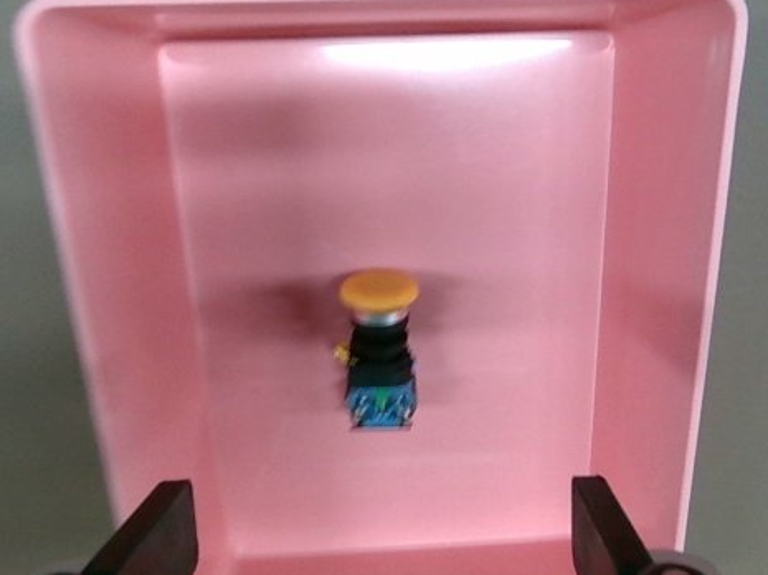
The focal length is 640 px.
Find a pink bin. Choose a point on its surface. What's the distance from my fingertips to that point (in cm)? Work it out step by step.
Where the fingertips would meet: pixel (384, 489), depth ≈ 16.4 cm
Pink bin: pixel (516, 146), depth ≈ 32.5 cm
Forward = object depth - fingertip depth = 32.5 - 16.4 = 16.1 cm
Right of the fingertips ≈ 5.6 cm
Down from the fingertips ≈ -11.6 cm
Total distance = √(forward² + right² + down²) = √(16.1² + 5.6² + (-11.6)²) = 20.6 cm
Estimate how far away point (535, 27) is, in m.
0.296
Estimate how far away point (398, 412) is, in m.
0.335
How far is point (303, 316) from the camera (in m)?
0.344
